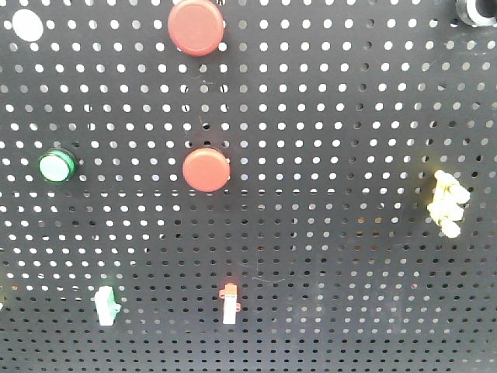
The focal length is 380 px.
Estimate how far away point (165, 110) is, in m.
0.313
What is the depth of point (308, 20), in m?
0.286
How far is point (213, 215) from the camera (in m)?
0.358
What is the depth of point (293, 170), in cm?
33.9
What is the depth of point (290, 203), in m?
0.351
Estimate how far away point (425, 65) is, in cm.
30.0
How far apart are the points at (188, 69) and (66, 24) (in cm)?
9.4
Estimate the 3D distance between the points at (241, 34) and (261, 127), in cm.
7.5
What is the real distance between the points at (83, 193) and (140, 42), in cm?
14.5
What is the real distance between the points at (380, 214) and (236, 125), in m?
0.161
